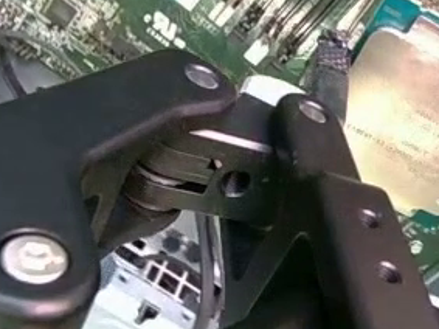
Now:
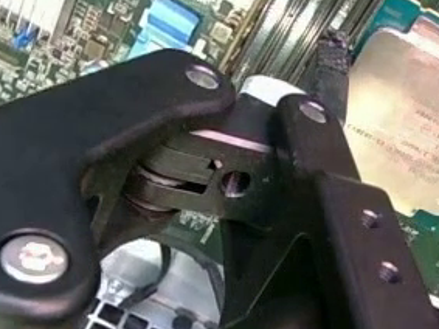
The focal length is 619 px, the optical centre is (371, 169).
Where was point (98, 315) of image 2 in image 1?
hidden
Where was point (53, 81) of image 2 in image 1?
out of view
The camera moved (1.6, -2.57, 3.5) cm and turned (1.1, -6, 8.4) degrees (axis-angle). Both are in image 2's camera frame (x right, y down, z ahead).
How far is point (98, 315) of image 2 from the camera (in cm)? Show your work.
In image 1: hidden, so can't triangulate
Depth ≈ 30.3 cm
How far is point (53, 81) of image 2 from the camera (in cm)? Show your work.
In image 1: out of view, so can't triangulate
Depth ≈ 23.8 cm
